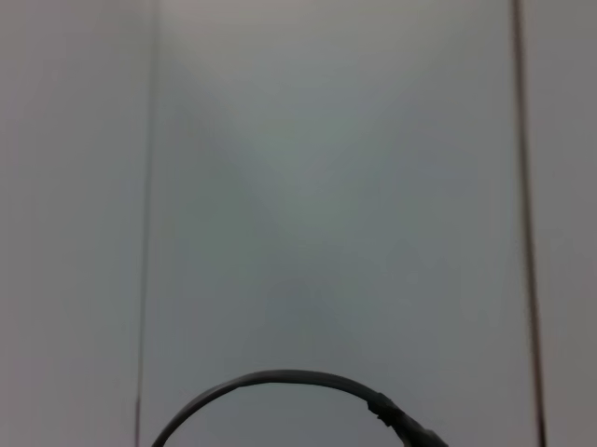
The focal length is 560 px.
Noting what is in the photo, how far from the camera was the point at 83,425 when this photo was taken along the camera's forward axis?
0.60 m

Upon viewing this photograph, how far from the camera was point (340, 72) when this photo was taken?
50.4cm

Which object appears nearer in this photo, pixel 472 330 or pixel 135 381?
pixel 472 330

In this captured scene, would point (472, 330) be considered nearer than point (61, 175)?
Yes

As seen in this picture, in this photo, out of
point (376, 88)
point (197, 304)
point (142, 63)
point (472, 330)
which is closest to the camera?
point (472, 330)

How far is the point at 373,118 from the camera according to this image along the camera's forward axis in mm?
482

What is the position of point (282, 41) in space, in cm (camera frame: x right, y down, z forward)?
(-2.2, -17.5, 54.1)

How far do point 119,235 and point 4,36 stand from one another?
34.6cm

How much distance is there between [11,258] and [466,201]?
539mm

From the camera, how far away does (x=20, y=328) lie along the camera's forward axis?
26.10 inches

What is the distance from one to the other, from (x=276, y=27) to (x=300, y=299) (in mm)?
262

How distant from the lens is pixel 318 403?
1.567ft

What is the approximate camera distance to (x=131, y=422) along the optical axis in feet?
1.89

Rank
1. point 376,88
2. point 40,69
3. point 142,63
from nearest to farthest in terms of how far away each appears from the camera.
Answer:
1. point 376,88
2. point 142,63
3. point 40,69

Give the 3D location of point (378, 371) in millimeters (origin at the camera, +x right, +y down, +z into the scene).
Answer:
(59, 117, 453)

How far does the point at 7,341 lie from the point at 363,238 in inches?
18.18

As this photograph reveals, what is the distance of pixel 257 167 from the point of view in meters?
0.54

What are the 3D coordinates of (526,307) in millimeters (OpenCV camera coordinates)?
(156, 58, 401)

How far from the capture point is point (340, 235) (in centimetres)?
48.4

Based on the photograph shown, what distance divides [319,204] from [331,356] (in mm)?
131

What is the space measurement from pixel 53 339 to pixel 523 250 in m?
0.51

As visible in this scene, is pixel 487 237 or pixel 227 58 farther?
pixel 227 58

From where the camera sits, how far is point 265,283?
1.696ft
